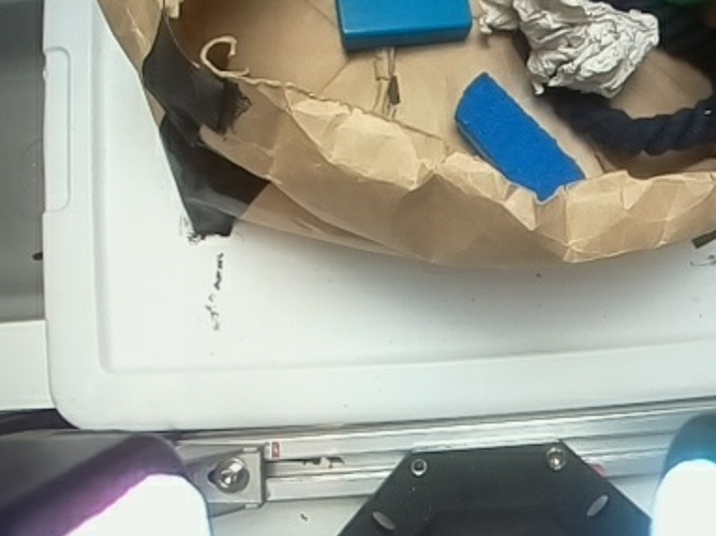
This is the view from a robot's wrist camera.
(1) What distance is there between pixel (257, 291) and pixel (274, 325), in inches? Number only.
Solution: 0.7
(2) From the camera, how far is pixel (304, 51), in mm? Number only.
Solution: 304
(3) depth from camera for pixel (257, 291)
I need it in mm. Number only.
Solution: 306
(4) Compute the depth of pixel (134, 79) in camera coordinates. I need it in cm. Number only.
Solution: 32.1
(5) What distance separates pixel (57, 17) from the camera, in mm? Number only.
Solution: 328
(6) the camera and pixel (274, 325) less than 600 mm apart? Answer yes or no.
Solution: Yes
